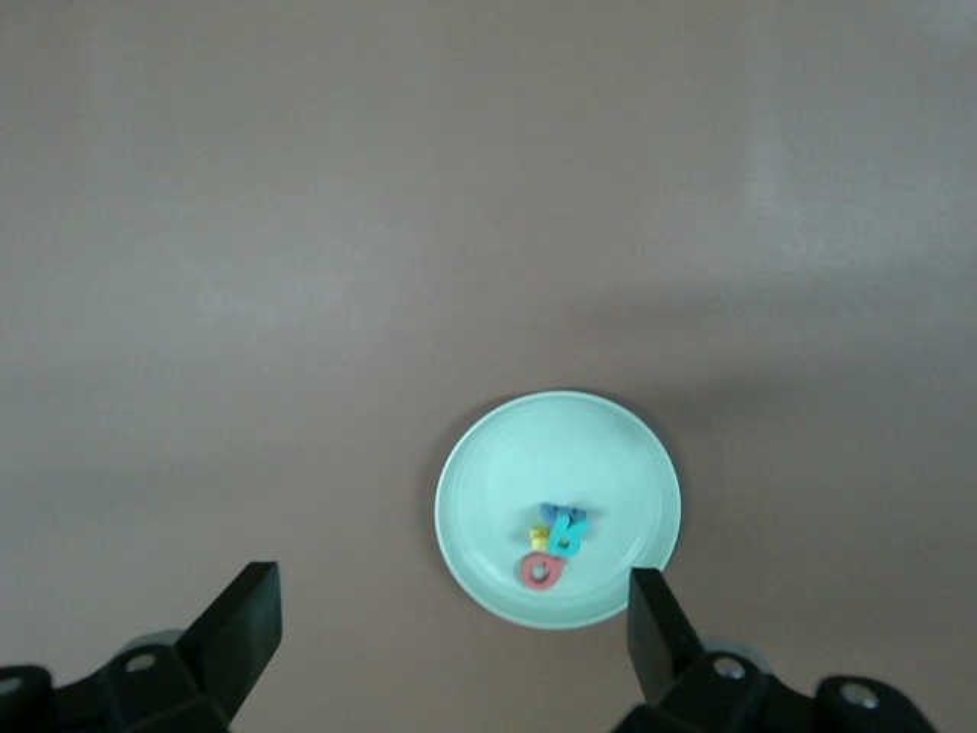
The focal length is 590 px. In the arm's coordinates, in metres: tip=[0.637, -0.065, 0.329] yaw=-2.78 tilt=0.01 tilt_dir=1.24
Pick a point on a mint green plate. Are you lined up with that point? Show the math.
Mint green plate: pixel (521, 460)
Where the gripper would land: (482, 416)
Error right in the picture ≈ 0.031 m
Error up in the picture ≈ -0.043 m
Picture right, in the arm's axes = (cos(yaw), sin(yaw)) = (cos(-2.78), sin(-2.78)) = (-0.935, -0.354)
Picture up, in the arm's axes = (-sin(yaw), cos(yaw)) = (0.354, -0.935)
Move = error right × picture right + error up × picture up = 0.031 × (-0.935, -0.354) + (-0.043) × (0.354, -0.935) = (-0.044, 0.029) m
New position = tip + move = (0.637, -0.065) + (-0.044, 0.029) = (0.593, -0.036) m
Distance to move = √((-0.044)² + 0.029²) = 0.053 m
Lined up (within 0.02 m)? 0.053 ≥ 0.02, so no
